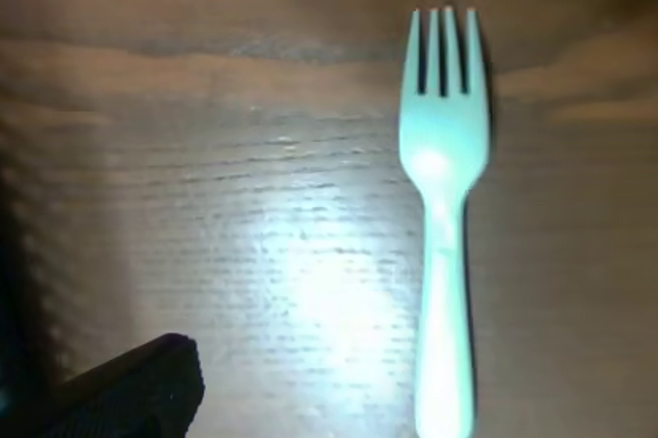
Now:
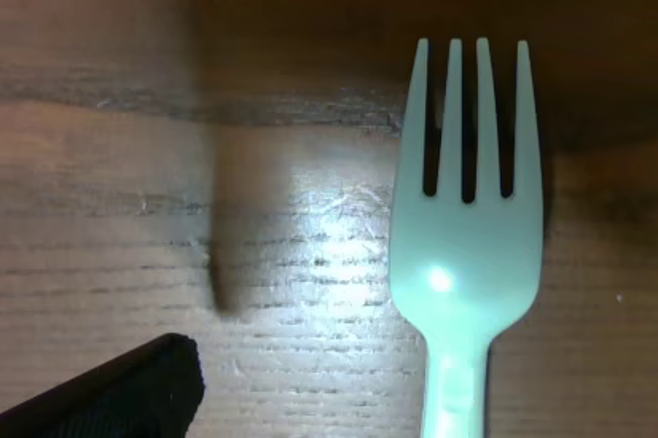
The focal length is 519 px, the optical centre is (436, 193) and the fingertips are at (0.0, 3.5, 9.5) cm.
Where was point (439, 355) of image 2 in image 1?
[430, 198]
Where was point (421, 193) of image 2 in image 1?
[417, 92]
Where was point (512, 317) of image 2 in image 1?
[472, 170]
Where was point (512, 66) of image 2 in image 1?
[465, 24]
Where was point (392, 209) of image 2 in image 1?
[400, 105]
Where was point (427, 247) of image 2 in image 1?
[422, 125]
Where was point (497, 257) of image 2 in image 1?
[462, 132]
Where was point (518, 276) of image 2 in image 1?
[474, 141]
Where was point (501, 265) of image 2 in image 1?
[464, 134]
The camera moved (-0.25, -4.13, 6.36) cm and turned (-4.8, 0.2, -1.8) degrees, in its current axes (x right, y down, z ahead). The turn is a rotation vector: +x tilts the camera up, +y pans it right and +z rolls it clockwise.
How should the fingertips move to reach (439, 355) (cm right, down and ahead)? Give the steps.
Match in image 1: (430, 198)
Lens distortion: small
Corrected for the turn = (430, 198) rotated by (4.8, -0.2, 1.8) degrees = (429, 154)
Shift in y = 154 - 355 = -201 px
Pixels from centre = 154 - 193 = -39 px
Depth = (focal length * move down - pixels from centre * move ahead) / shift = (519 * (-4.13) - (-39) * 6.36) / (-201) = (-2143.47 - (-248.04)) / (-201) = -1895.43 / (-201) = 9.4 cm
Right of the camera = (x - centre x) * depth / focal length = (439 - 436) * 9.4 / 519 = 0.1 cm
Down from the camera = (y - centre y) * depth / focal length = (355 - 193) * 9.4 / 519 = 2.9 cm
Offset = (right, down, depth) - fingertips = (0.1, 2.9, 9.4) - (0.0, 3.5, 9.5) = (0.1, -0.6, -0.1) cm
Between the fingers? yes
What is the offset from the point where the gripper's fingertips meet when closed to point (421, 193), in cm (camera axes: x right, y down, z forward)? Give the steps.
Match in image 1: (417, 92)
Lens distortion: small
Corrected for the turn = (417, 92) rotated by (4.8, -0.2, 1.8) degrees = (419, 45)
Shift in y = 45 - 193 = -148 px
Pixels from centre = 45 - 193 = -148 px
Depth = (focal length * move down - pixels from centre * move ahead) / shift = (519 * (-4.13) - (-148) * 6.36) / (-148) = (-2143.47 - (-941.28)) / (-148) = -1202.19 / (-148) = 8.1 cm
Right of the camera = (x - centre x) * depth / focal length = (421 - 436) * 8.1 / 519 = -0.2 cm
Down from the camera = (y - centre y) * depth / focal length = (193 - 193) * 8.1 / 519 = 0.0 cm
Offset = (right, down, depth) - fingertips = (-0.2, 0.0, 8.1) - (0.0, 3.5, 9.5) = (-0.2, -3.5, -1.4) cm
Between the fingers? no
